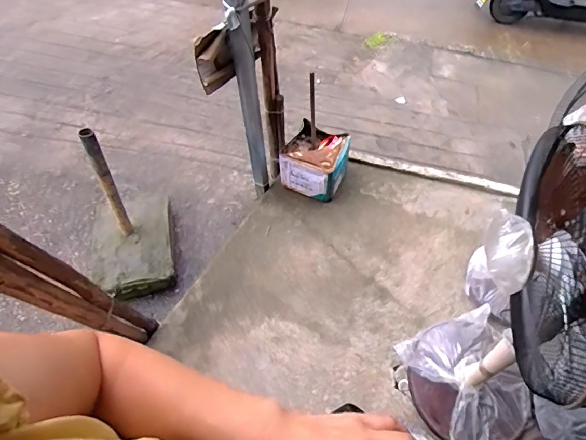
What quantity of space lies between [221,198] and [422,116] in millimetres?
1514

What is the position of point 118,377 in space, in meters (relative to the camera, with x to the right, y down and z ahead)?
(-0.149, 0.135, 0.374)

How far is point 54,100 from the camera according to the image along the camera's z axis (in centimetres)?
243.8

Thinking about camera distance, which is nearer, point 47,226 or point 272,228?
point 272,228

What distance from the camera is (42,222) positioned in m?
1.968

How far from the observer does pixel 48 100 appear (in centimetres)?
245.2

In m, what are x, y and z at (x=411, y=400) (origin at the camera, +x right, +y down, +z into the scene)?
(0.392, 0.588, 1.315)

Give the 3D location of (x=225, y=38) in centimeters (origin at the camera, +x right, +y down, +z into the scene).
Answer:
(-19.0, -51.9, 112.0)

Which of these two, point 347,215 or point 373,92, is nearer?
point 347,215

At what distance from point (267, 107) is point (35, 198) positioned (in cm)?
126.6

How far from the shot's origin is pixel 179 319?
149.1 cm

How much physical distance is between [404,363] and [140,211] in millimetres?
1285

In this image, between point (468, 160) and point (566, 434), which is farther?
point (468, 160)

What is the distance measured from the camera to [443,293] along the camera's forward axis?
1.478m

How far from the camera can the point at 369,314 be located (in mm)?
1456

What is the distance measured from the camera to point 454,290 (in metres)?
1.481

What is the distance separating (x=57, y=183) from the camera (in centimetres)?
205.6

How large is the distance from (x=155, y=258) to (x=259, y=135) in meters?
0.678

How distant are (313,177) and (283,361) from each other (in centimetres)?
67.7

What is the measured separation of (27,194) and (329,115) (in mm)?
1764

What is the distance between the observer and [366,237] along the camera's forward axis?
62.91 inches

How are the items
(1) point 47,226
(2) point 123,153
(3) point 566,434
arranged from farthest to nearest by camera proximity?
(2) point 123,153
(1) point 47,226
(3) point 566,434

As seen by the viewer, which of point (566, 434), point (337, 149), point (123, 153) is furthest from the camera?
point (123, 153)
